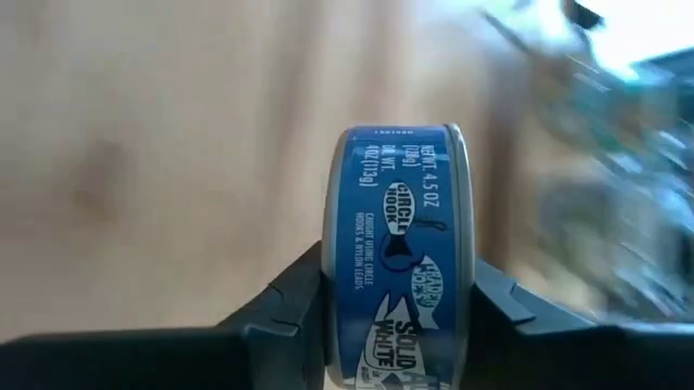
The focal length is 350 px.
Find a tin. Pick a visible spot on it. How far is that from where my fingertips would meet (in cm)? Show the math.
Where the fingertips would meet: pixel (388, 255), depth ≈ 10.9 cm
Tin: pixel (398, 226), depth ≈ 7.9 cm
Forward = object depth - fingertip depth = 7.9 - 10.9 = -3.0 cm
Right of the fingertips ≈ 0.0 cm
Down from the fingertips ≈ -1.1 cm
Distance = √(forward² + right² + down²) = √((-3.0)² + 0.0² + (-1.1)²) = 3.2 cm
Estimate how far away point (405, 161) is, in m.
0.09
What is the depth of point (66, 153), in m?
0.12
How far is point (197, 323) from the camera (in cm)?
15.1
